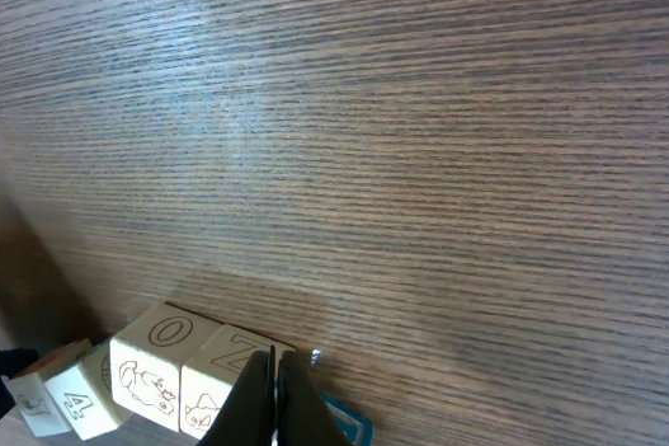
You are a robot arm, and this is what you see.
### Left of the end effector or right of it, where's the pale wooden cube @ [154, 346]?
I'm going with left.

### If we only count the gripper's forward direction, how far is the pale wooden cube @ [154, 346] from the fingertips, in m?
About 0.039 metres, forward only.

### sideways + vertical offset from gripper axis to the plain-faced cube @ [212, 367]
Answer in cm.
Shift 2.0 centimetres to the left and 2.9 centimetres down.

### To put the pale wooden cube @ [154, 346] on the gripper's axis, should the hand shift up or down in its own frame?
Move down.

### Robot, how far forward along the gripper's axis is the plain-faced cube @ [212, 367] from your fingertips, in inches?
Estimated 1.2 inches.

